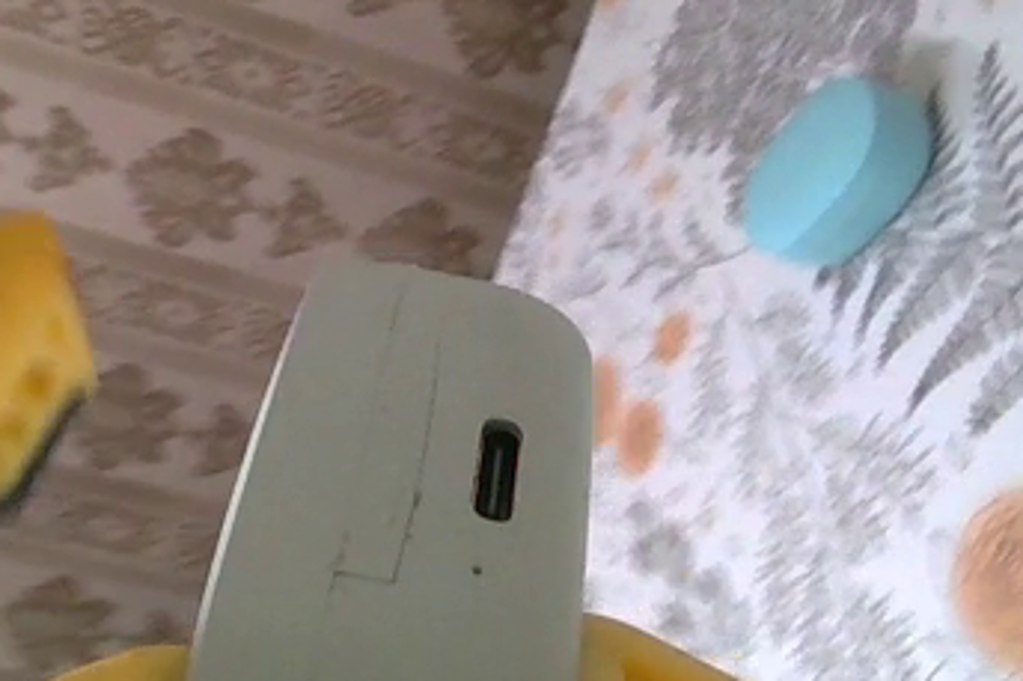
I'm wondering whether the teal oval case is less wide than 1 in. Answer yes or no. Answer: No.
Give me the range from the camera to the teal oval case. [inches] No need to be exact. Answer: Roughly 13 in.
